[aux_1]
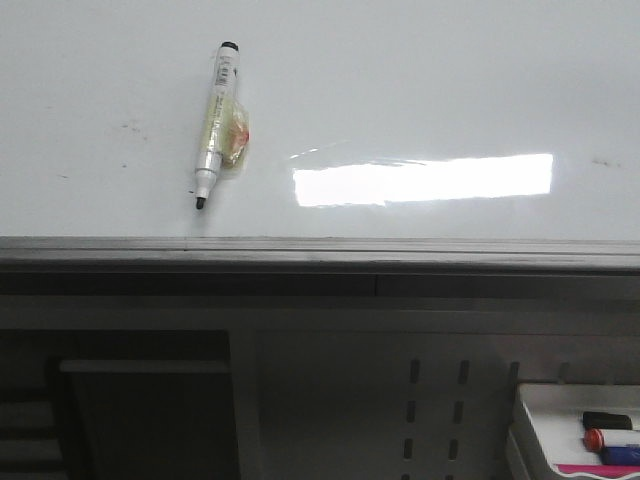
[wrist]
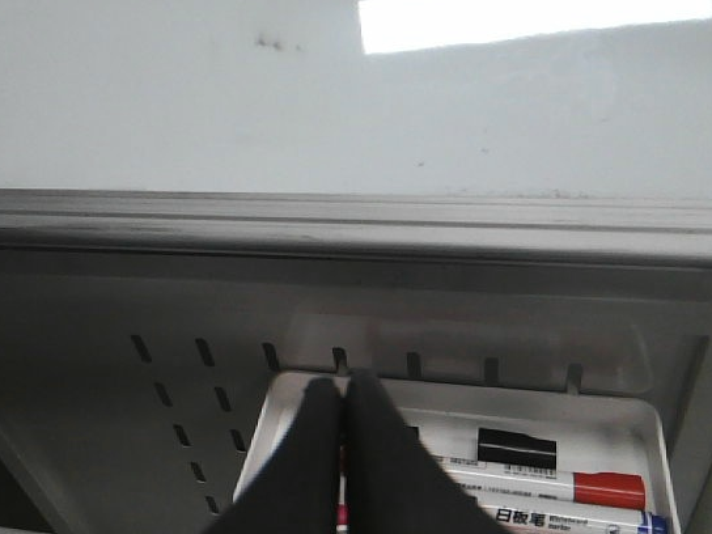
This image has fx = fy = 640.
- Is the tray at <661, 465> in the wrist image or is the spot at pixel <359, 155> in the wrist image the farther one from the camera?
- Seen from the camera, of the tray at <661, 465> in the wrist image and the spot at pixel <359, 155> in the wrist image the further one is the tray at <661, 465> in the wrist image.
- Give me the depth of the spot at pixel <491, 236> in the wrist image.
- In camera coordinates, the spot at pixel <491, 236> in the wrist image has a depth of 22.0 cm.
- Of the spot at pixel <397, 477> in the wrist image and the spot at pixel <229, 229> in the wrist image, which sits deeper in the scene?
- Of the spot at pixel <397, 477> in the wrist image and the spot at pixel <229, 229> in the wrist image, the camera is farther from the spot at pixel <229, 229> in the wrist image.
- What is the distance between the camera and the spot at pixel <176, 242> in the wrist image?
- Seen from the camera, the spot at pixel <176, 242> in the wrist image lies at a depth of 24.4 cm.
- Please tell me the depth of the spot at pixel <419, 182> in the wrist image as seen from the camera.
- The spot at pixel <419, 182> in the wrist image has a depth from the camera of 23.3 cm.
